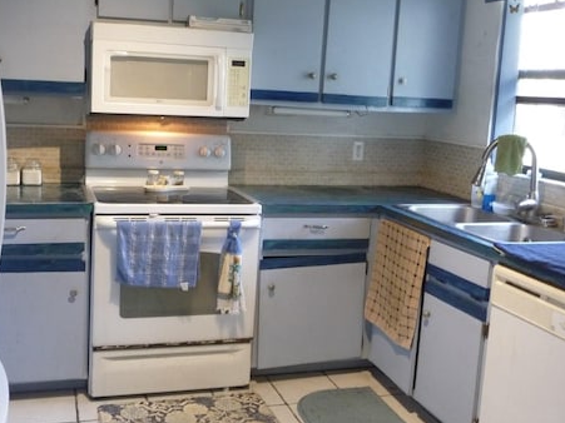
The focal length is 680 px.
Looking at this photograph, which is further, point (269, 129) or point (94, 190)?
point (269, 129)

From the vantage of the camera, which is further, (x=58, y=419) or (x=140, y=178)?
(x=140, y=178)

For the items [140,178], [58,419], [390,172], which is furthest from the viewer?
[390,172]

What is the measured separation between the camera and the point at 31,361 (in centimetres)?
286

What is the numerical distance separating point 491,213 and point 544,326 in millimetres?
1085

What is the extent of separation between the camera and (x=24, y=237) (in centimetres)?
274

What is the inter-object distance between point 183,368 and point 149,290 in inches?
16.0

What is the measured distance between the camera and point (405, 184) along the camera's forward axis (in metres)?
4.00

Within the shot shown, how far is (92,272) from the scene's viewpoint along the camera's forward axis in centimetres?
286

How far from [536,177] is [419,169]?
3.40 feet

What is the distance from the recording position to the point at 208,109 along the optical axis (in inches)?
122

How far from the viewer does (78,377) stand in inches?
116

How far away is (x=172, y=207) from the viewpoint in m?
2.90

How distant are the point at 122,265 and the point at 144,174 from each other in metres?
0.66

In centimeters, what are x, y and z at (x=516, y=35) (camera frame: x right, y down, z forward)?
(115, -87, 338)

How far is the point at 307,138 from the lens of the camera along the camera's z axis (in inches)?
148

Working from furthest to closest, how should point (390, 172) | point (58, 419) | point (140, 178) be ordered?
point (390, 172)
point (140, 178)
point (58, 419)

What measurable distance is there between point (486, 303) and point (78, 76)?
6.42 feet

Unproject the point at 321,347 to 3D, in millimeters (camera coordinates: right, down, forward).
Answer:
(185, 651, 3315)

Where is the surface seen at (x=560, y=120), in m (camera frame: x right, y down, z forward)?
(1.27, -0.42, 3.18)

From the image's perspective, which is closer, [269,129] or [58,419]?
[58,419]

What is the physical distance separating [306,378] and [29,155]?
5.66 feet

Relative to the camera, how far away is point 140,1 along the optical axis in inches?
120
